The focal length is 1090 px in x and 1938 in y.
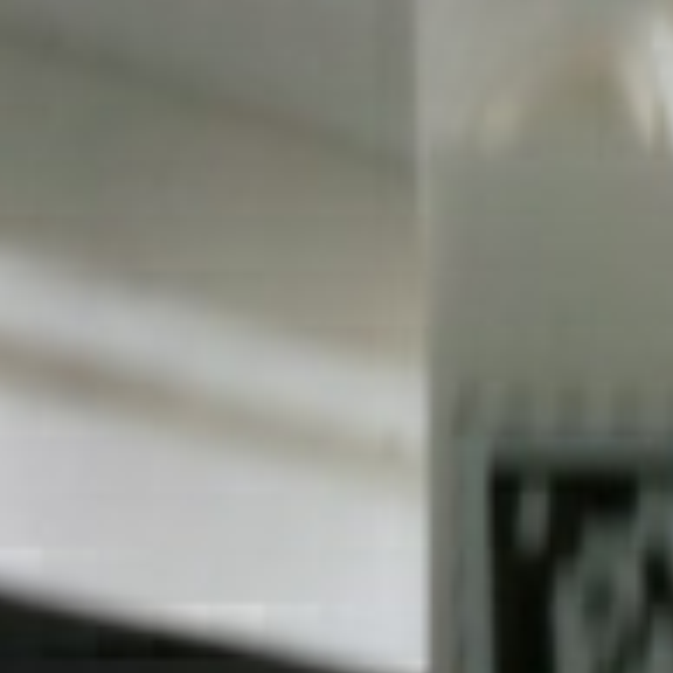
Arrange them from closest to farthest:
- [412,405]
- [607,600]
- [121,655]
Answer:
[607,600], [412,405], [121,655]

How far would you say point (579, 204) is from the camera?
11.1 centimetres

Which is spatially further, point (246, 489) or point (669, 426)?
point (246, 489)

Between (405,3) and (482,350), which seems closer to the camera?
(482,350)

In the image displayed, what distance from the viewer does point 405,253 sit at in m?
0.147

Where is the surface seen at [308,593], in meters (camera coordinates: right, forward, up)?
(-0.004, 0.153, -0.020)

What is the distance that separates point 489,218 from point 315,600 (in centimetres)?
5.3

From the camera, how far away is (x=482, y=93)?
0.410ft

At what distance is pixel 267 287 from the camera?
0.141m

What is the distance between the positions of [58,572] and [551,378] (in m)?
0.077

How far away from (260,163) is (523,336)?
0.054 metres

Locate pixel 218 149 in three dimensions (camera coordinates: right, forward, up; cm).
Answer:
(-1.6, 14.9, 1.4)

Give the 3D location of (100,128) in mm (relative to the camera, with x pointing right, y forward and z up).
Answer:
(-30, 147, 15)

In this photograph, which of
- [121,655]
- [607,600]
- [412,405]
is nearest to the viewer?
[607,600]

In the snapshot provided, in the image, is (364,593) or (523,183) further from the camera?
(364,593)

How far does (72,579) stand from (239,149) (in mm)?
40

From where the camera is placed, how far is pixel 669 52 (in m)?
0.122

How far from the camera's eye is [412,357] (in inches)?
5.52

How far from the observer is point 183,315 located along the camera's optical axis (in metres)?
0.138

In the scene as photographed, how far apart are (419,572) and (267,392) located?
0.027m

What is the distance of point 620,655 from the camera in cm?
9.2

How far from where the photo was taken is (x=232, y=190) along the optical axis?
0.147 meters

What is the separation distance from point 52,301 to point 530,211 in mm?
60
